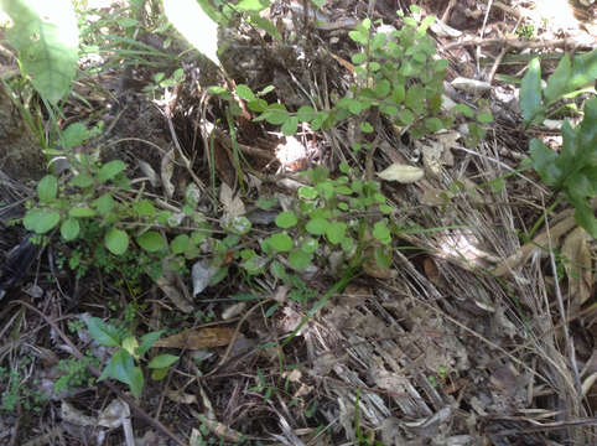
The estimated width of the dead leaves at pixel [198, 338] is 2.5 centimetres.
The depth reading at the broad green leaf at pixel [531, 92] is 96.3 centimetres.
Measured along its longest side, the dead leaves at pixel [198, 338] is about 10.8 centimetres.
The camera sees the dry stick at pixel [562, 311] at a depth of 83.4 centimetres.
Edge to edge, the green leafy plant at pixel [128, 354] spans 11.4 centimetres.
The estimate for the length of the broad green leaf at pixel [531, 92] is 10.8 centimetres.
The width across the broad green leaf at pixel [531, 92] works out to 3.3 centimetres.
